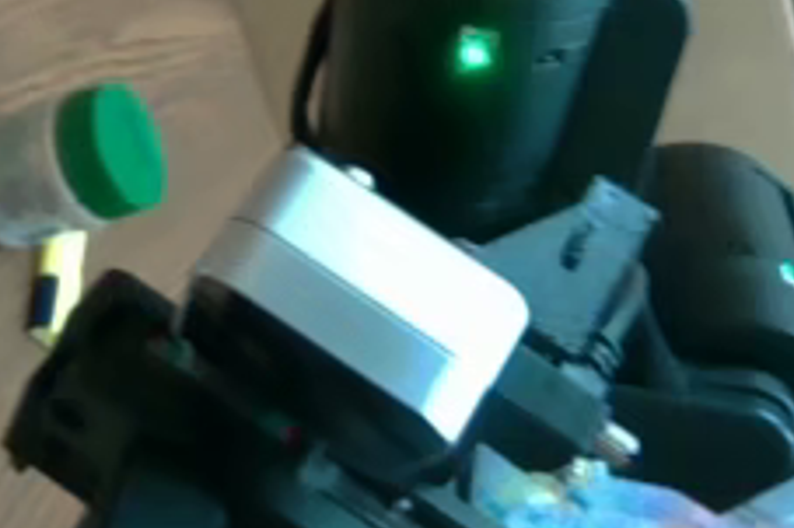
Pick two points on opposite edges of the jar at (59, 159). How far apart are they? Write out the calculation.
Actual size ≈ 6.1 cm
Endpoints: (40, 107), (85, 228)
Size in the image = sqrt((85 - 40)^2 + (228 - 107)^2) = 129 px
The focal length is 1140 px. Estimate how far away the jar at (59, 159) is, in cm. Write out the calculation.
Distance from the camera = focal length * actual size / size in the image = 1140 * 6.1 / 129 = 53.9 cm
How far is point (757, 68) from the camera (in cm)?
87.1
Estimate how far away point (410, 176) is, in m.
0.24
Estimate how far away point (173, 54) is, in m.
0.84
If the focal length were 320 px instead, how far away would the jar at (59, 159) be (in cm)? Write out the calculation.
Distance from the camera = focal length * actual size / size in the image = 320 * 6.1 / 129 = 15.1 cm
